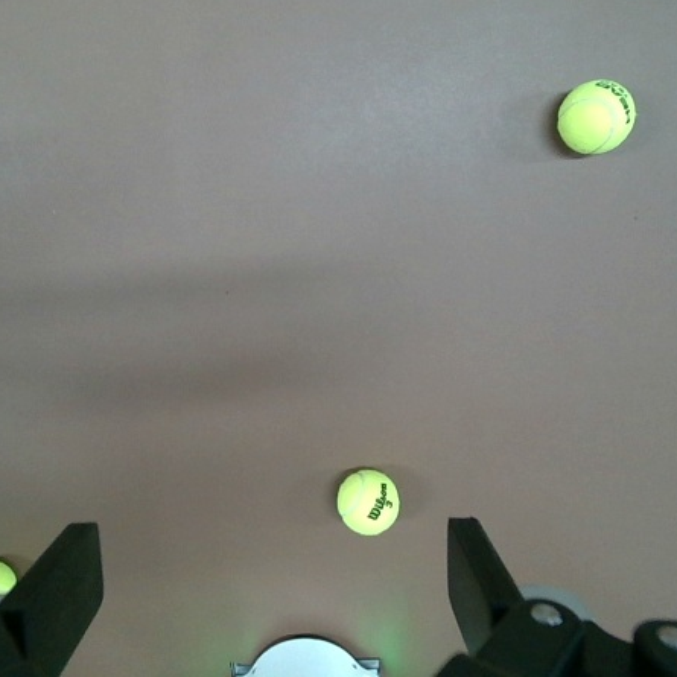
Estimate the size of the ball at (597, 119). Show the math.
Real size ≈ 6.2 cm
Opposite edges: (581, 86), (611, 147)
Size in pixels = √((611 - 581)² + (147 - 86)²) = 68 px
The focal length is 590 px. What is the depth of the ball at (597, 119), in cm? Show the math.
Depth = focal length · real size / size in pixels = 590 · 6.2 / 68 = 53.8 cm
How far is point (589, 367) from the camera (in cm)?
63.7
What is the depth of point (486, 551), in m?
0.13
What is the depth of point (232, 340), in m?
0.64
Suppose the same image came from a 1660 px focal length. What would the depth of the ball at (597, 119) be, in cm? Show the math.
Depth = focal length · real size / size in pixels = 1660 · 6.2 / 68 = 151.4 cm
